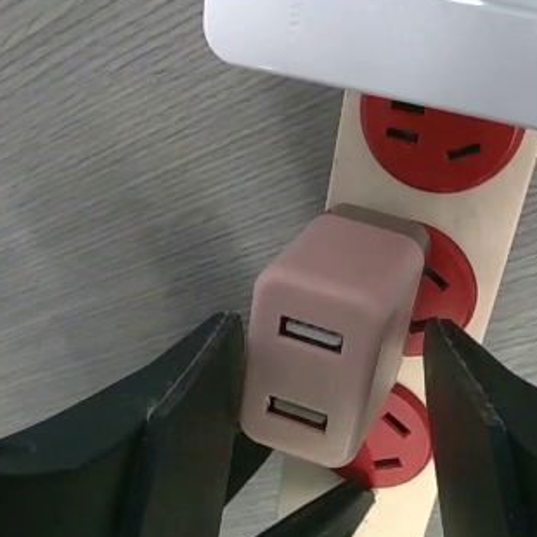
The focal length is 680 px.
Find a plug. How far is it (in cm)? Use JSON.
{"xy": [335, 297], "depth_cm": 12.2}
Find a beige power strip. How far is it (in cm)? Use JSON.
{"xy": [482, 215], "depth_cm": 15.7}
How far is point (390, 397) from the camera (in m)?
0.178
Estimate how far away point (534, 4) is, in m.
0.081
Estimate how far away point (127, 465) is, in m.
0.074
